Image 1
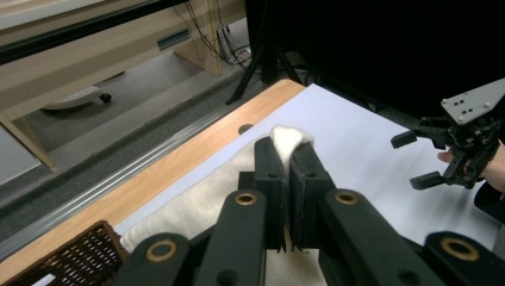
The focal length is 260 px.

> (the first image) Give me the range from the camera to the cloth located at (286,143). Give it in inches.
Roughly 3.9 inches from the viewpoint.
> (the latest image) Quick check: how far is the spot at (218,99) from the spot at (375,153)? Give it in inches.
Straight line: 50.1 inches.
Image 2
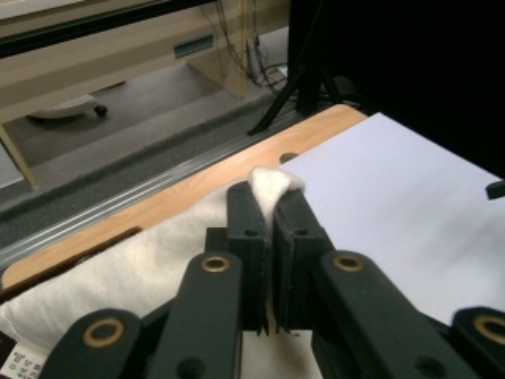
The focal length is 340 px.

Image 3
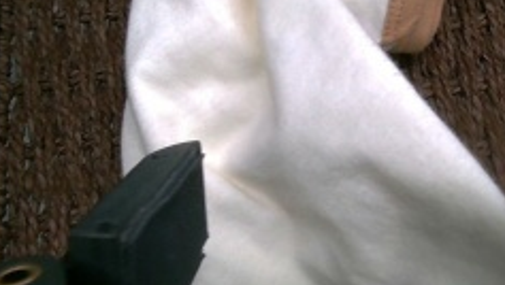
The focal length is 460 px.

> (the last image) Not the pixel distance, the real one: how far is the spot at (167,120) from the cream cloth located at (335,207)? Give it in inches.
They're about 2.3 inches apart.
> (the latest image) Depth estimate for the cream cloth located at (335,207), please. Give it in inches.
Looks like 4.5 inches.
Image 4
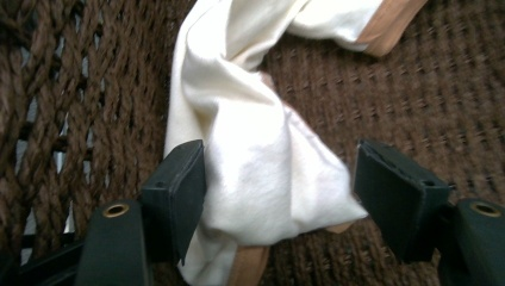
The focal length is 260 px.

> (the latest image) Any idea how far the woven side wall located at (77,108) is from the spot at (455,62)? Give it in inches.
It comes to 8.4 inches.
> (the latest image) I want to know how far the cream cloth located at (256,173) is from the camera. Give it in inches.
Roughly 3.6 inches.
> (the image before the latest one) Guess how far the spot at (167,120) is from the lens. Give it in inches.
Roughly 5.5 inches.
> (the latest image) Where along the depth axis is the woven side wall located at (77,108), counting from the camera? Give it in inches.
Looks like 3.3 inches.
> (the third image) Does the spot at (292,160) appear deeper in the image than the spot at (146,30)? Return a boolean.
False
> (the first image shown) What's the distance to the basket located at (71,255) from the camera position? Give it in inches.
Looks like 13.5 inches.
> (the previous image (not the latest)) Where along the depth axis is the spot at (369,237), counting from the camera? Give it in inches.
I'd say 4.4 inches.
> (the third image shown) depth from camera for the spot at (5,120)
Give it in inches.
The spot at (5,120) sits about 7.1 inches away.
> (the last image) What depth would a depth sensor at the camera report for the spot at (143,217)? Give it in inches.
Estimated at 2.5 inches.
